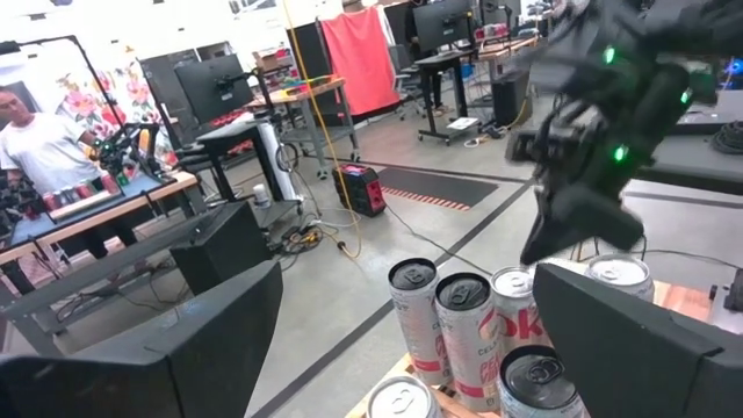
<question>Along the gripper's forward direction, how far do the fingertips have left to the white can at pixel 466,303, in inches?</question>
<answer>Approximately 8.1 inches.</answer>
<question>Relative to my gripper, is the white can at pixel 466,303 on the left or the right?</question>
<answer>Looks like right.</answer>
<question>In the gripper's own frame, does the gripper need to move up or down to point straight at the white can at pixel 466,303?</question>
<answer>The gripper should go down.</answer>
